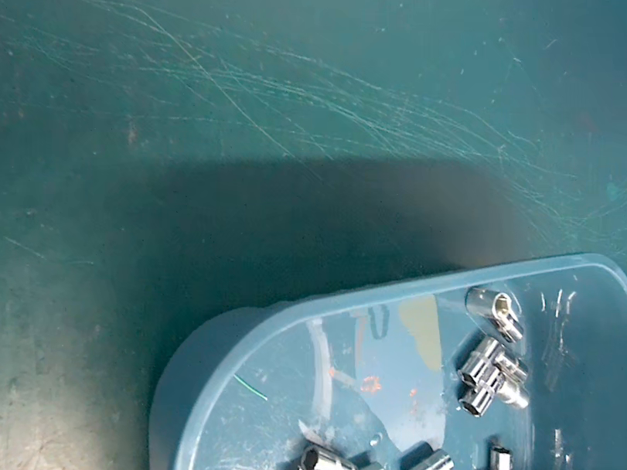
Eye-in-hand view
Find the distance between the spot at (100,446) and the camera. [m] 0.188
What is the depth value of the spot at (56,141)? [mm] 173
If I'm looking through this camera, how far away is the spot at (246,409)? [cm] 21.9
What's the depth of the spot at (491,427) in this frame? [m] 0.302
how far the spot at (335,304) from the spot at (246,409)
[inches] 3.1
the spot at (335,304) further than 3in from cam yes
